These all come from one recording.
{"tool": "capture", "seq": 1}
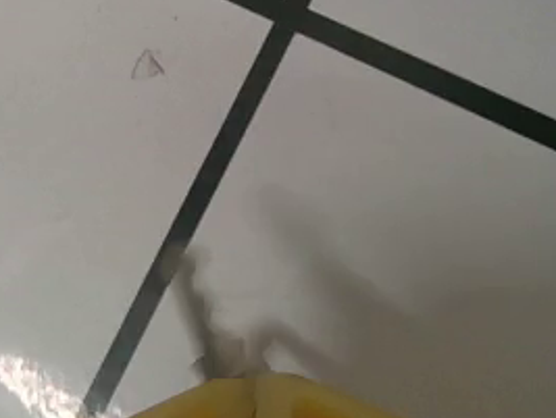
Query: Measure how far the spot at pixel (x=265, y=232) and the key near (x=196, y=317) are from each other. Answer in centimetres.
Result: 1.7 cm
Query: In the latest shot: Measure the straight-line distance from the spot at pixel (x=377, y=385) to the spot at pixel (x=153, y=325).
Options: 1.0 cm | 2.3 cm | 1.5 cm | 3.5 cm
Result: 3.5 cm
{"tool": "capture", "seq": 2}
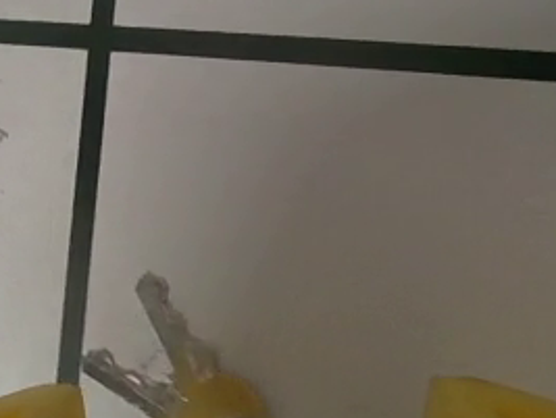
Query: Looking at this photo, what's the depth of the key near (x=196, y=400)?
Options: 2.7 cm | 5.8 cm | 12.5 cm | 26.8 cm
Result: 12.5 cm
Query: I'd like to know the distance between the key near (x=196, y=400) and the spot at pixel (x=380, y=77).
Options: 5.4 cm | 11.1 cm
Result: 5.4 cm
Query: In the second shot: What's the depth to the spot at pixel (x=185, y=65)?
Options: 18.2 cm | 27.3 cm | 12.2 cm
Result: 12.2 cm
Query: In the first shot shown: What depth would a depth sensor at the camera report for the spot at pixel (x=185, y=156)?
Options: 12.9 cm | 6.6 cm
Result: 12.9 cm
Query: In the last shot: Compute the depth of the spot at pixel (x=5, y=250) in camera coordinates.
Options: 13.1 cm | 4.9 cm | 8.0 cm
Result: 13.1 cm
